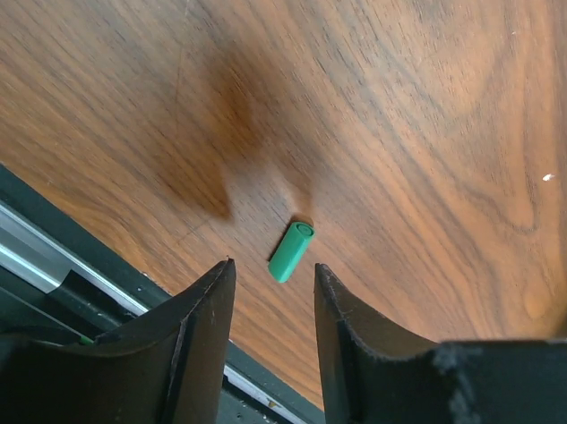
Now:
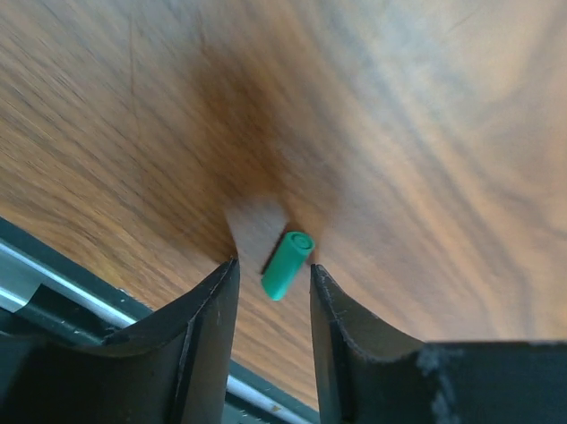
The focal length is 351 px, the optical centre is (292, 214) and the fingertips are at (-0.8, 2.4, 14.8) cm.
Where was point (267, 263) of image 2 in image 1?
[273, 251]
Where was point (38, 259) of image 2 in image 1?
[70, 248]
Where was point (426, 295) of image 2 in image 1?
[410, 284]
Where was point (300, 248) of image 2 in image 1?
[304, 234]
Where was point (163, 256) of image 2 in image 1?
[185, 242]
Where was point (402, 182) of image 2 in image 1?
[388, 180]
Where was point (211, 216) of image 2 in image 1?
[230, 207]
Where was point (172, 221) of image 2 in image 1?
[196, 210]
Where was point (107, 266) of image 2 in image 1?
[134, 250]
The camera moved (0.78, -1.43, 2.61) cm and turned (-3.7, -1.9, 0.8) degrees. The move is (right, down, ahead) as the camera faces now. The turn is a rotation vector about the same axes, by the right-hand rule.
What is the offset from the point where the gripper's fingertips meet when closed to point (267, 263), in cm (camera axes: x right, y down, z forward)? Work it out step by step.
Match in image 1: (273, 251)
Lens distortion: small
Corrected for the turn = (273, 251) rotated by (3.7, 1.9, -0.8) degrees = (285, 228)
Parallax in y = 228 - 263 = -35 px
Pixels from centre = 228 - 214 = 14 px
Depth = (focal length · move down - pixels from centre · move ahead) / parallax = (351 · (-1.43) - 14 · 2.61) / (-35) = (-501.93 - 36.54) / (-35) = -538.47 / (-35) = 15.4 cm
Right of the camera = (x - centre x) · depth / focal length = (267 - 292) · 15.4 / 351 = -1.1 cm
Down from the camera = (y - centre y) · depth / focal length = (263 - 214) · 15.4 / 351 = 2.1 cm
From the fingertips = (right, down, depth) - fingertips = (-1.1, 2.1, 15.4) - (-0.8, 2.4, 14.8) = (-0.3, -0.3, 0.6) cm
Between the fingers? maybe
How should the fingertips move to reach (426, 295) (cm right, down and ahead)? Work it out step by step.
Match in image 1: (410, 284)
Lens distortion: small
Corrected for the turn = (410, 284) rotated by (3.7, 1.9, -0.8) degrees = (423, 260)
Parallax in y = 260 - 295 = -35 px
Pixels from centre = 260 - 214 = 46 px
Depth = (focal length · move down - pixels from centre · move ahead) / parallax = (351 · (-1.43) - 46 · 2.61) / (-35) = (-501.93 - 120.06) / (-35) = -621.99 / (-35) = 17.8 cm
Right of the camera = (x - centre x) · depth / focal length = (426 - 292) · 17.8 / 351 = 6.8 cm
Down from the camera = (y - centre y) · depth / focal length = (295 - 214) · 17.8 / 351 = 4.1 cm
From the fingertips = (right, down, depth) - fingertips = (6.8, 4.1, 17.8) - (-0.8, 2.4, 14.8) = (7.6, 1.7, 3.0) cm
Between the fingers? no
